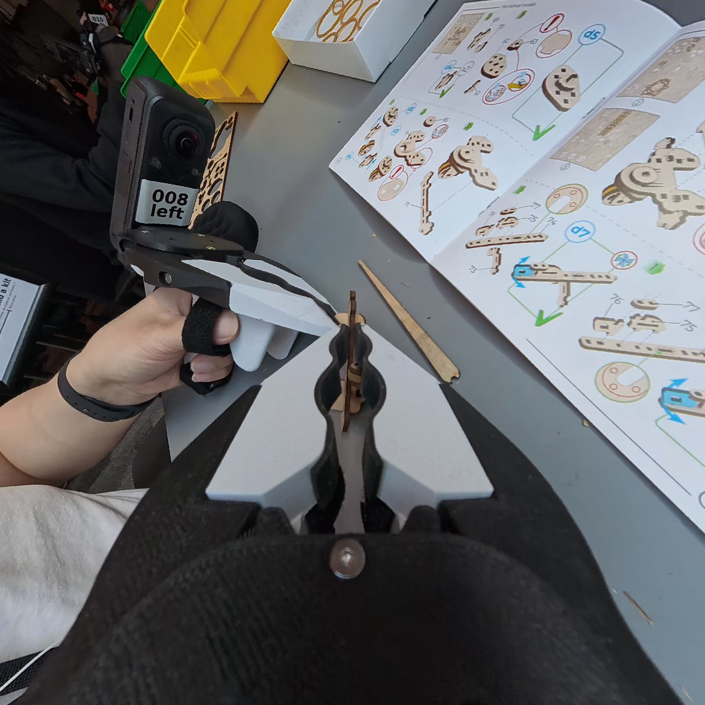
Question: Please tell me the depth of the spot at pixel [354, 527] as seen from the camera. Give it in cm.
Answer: The spot at pixel [354, 527] sits 15.3 cm from the camera.

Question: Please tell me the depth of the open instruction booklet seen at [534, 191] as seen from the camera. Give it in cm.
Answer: The open instruction booklet seen at [534, 191] sits 14.3 cm from the camera.

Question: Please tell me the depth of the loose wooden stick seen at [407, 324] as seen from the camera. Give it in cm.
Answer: The loose wooden stick seen at [407, 324] sits 16.6 cm from the camera.

